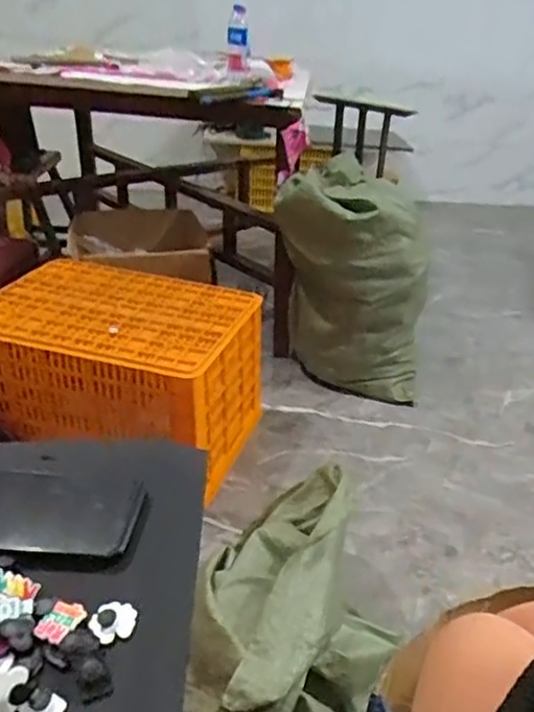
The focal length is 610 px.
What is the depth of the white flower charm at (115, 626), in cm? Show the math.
Endpoints: (87, 623), (136, 623)
Real size ≈ 3.2 cm
Size in the image = 136 - 87 = 49 px
Depth = focal length * real size / size in the image = 610 * 3.2 / 49 = 39.8 cm
